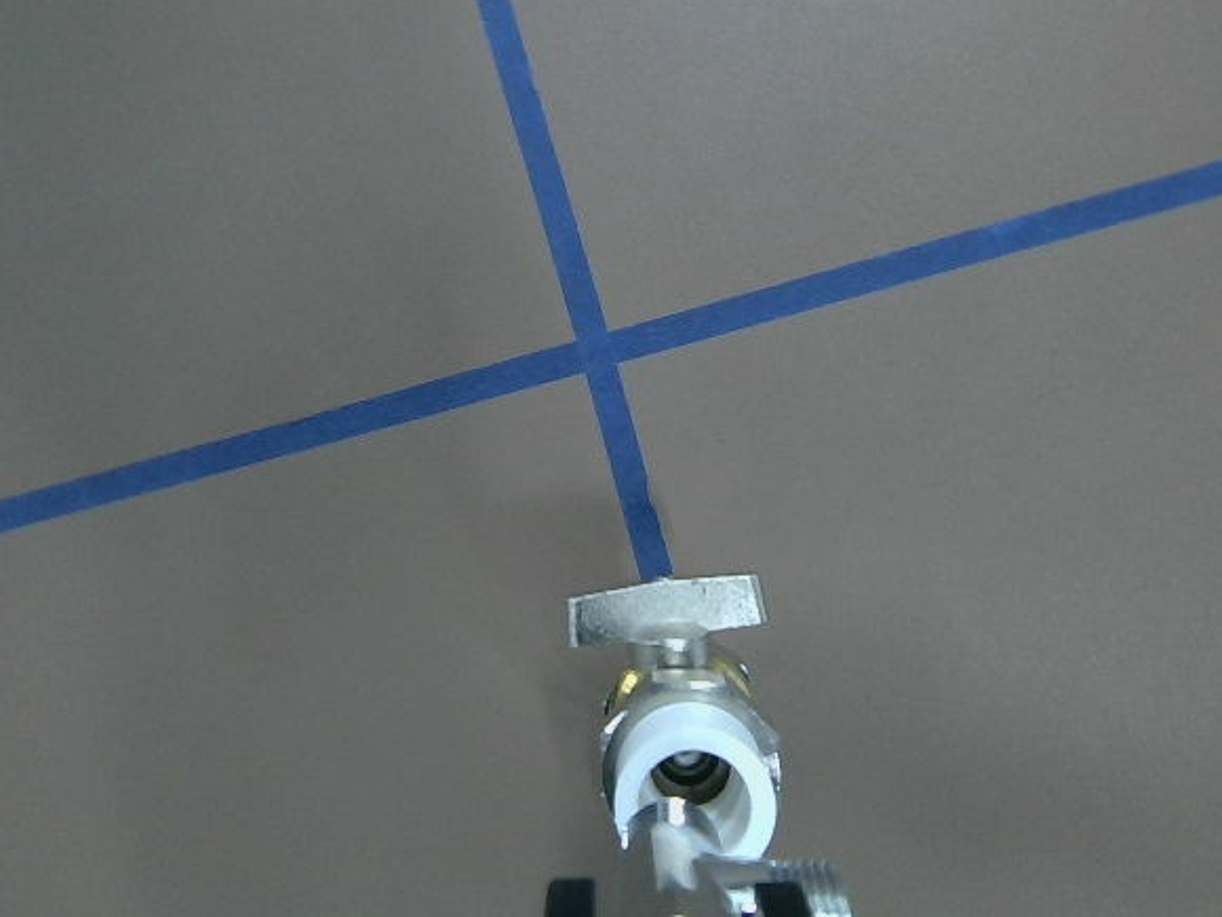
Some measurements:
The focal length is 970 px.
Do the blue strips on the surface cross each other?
Yes, the blue strips cross each other.
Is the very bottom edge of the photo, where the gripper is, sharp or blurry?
The bottom edge of the photo looks blurry.
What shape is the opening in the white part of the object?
The opening is round.
Tell me the actual length of the flat pale tab handle seen at (664, 612). Measure in centimetres.
4.8 centimetres end to end.
